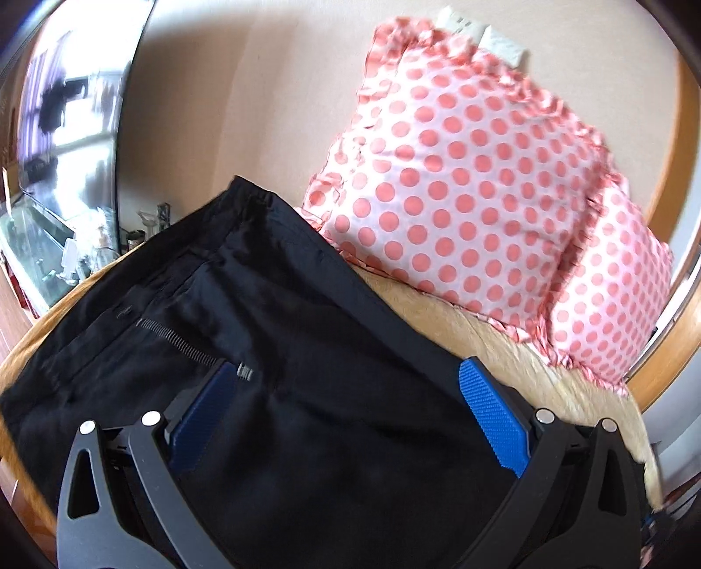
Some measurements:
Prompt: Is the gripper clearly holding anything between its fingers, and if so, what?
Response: No, its fingers look open

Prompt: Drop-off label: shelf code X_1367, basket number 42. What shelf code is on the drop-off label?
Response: X_1367

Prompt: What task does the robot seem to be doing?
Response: Handling or folding laundry

Prompt: Depth reading at the point at [189, 208]?
Response: About 55.9 centimeters.

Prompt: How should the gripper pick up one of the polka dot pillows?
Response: Grip a good fold of the fabric away from the ruffled edge and lift gently so it doesn't tear.

